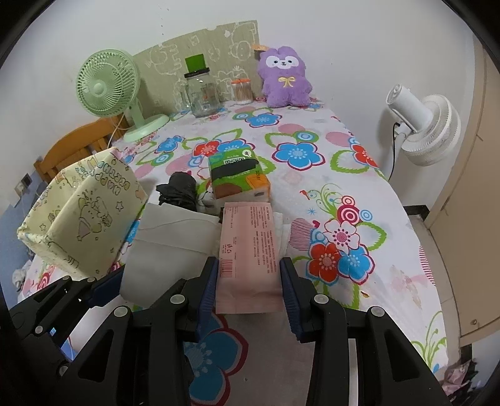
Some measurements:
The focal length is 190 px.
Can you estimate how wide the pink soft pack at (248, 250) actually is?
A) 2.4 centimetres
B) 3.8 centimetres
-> B) 3.8 centimetres
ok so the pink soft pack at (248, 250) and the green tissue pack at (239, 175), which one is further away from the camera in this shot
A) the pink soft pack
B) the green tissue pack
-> B) the green tissue pack
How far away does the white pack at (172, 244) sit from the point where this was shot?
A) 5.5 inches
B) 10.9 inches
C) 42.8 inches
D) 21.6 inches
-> A) 5.5 inches
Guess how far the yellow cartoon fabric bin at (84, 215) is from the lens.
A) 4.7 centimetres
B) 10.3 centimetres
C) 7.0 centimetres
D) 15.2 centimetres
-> D) 15.2 centimetres
